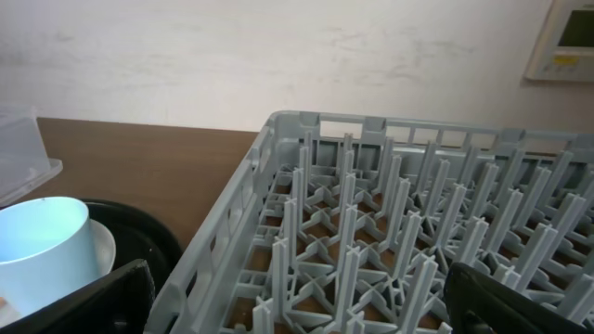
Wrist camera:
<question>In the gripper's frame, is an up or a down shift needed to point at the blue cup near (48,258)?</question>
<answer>Down.</answer>
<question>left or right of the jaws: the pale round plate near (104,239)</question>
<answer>Left.</answer>
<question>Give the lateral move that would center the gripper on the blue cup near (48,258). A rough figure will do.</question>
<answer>Left 17 centimetres.</answer>
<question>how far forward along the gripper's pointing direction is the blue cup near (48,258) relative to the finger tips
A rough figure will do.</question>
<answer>9 centimetres.</answer>
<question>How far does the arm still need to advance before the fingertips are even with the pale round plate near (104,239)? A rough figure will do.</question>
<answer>18 centimetres.</answer>
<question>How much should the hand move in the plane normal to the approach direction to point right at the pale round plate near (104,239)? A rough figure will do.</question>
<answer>Left 20 centimetres, down 13 centimetres.</answer>
